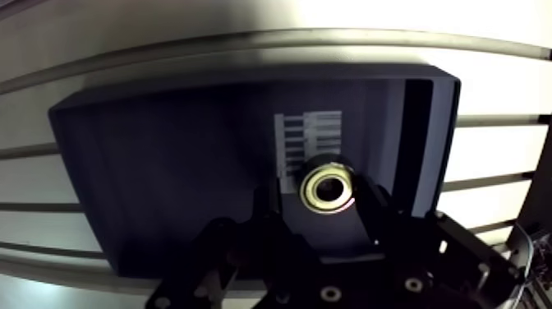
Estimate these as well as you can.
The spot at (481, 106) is 0 inches above the table.
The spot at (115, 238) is 1 inch above the table.
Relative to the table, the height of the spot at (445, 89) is 1 inch.
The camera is 6 inches above the table.
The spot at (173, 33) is 0 inches above the table.
